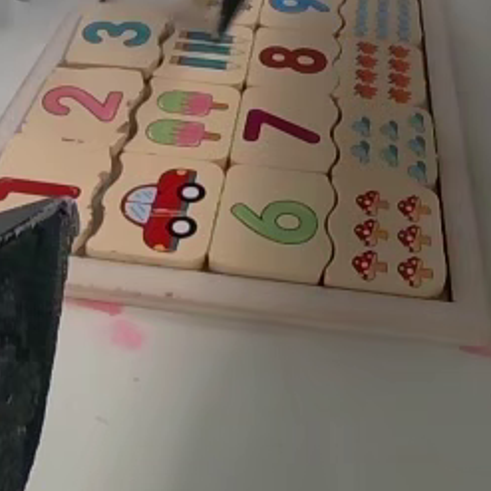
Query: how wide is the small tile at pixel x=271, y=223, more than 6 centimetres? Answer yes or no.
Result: no
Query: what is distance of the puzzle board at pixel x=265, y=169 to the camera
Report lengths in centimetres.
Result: 21 centimetres
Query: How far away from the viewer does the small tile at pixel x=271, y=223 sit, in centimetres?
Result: 19 centimetres
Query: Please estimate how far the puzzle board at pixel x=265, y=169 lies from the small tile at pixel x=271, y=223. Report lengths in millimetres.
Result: 20 millimetres
